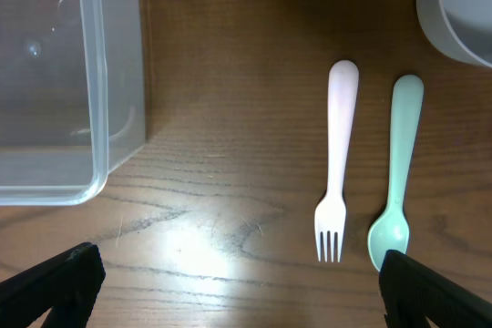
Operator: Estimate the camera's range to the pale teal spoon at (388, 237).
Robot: Close to 24 cm.
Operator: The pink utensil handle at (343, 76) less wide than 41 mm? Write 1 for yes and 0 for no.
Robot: 1
